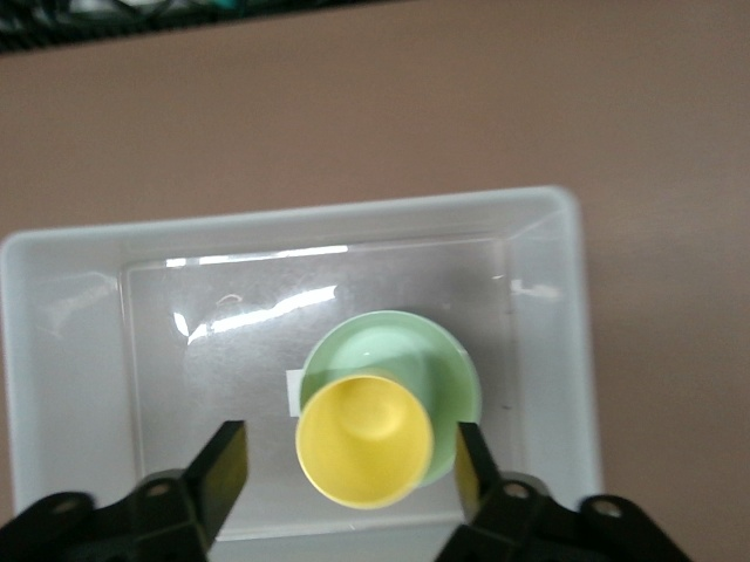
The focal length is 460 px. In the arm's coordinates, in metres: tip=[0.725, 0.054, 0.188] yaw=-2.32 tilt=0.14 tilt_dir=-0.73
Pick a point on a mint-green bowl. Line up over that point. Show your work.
Mint-green bowl: at (451, 369)
Going straight down, the gripper lands at: (365, 390)
Gap right in the image ≈ 0.062 m
Gap up in the image ≈ 0.010 m
Image right, in the arm's axes = (cos(yaw), sin(yaw)) = (cos(-2.32), sin(-2.32)) = (-0.681, -0.732)
Image up, in the arm's axes = (-sin(yaw), cos(yaw)) = (0.732, -0.681)
Move = gap right × image right + gap up × image up = 0.062 × (-0.681, -0.732) + 0.010 × (0.732, -0.681) = (-0.035, -0.052) m
Goal = tip + move = (0.725, 0.054) + (-0.035, -0.052) = (0.690, 0.002) m
Length of the move = √((-0.035)² + (-0.052)²) = 0.063 m
Lined up before the move (within 0.02 m)? 0.063 ≥ 0.02, so no
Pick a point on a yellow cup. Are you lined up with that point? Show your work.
Yellow cup: at (363, 439)
Going straight down, the gripper lands at: (365, 390)
Gap right in the image ≈ -0.001 m
Gap up in the image ≈ -0.033 m
Image right, in the arm's axes = (cos(yaw), sin(yaw)) = (cos(-2.32), sin(-2.32)) = (-0.681, -0.732)
Image up, in the arm's axes = (-sin(yaw), cos(yaw)) = (0.732, -0.681)
Move = gap right × image right + gap up × image up = -0.001 × (-0.681, -0.732) + (-0.033) × (0.732, -0.681) = (-0.023, 0.023) m
Goal = tip + move = (0.725, 0.054) + (-0.023, 0.023) = (0.702, 0.077) m
Length of the move = √((-0.023)² + 0.023²) = 0.033 m
Lined up (within 0.02 m)? 0.033 ≥ 0.02, so no
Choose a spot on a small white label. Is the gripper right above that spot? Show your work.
Small white label: at (293, 390)
Going straight down, the gripper lands at: (365, 390)
Gap right in the image ≈ -0.056 m
Gap up in the image ≈ -0.006 m
Image right, in the arm's axes = (cos(yaw), sin(yaw)) = (cos(-2.32), sin(-2.32)) = (-0.681, -0.732)
Image up, in the arm's axes = (-sin(yaw), cos(yaw)) = (0.732, -0.681)
Move = gap right × image right + gap up × image up = -0.056 × (-0.681, -0.732) + (-0.006) × (0.732, -0.681) = (0.034, 0.045) m
Goal = tip + move = (0.725, 0.054) + (0.034, 0.045) = (0.759, 0.099) m
Length of the move = √(0.034² + 0.045²) = 0.056 m
Lined up (within 0.02 m)? 0.056 ≥ 0.02, so no
